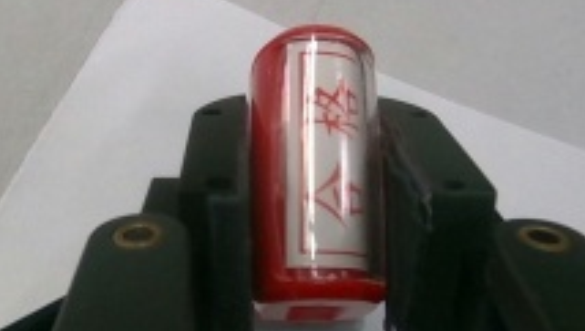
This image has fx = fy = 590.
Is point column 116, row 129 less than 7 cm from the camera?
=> No.
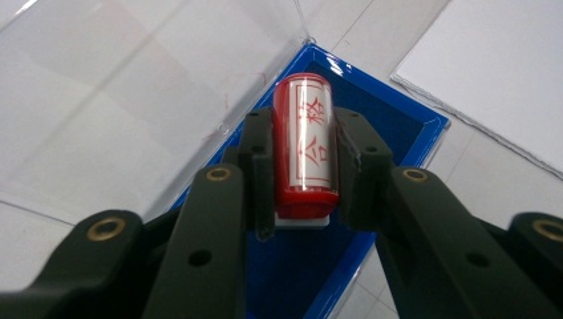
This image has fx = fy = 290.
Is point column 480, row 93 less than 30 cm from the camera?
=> Yes.
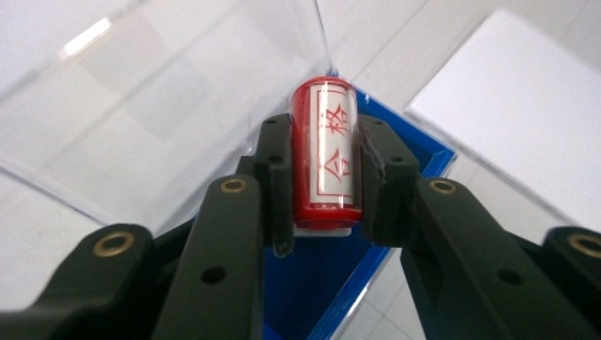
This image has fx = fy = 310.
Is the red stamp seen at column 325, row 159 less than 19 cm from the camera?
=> Yes.
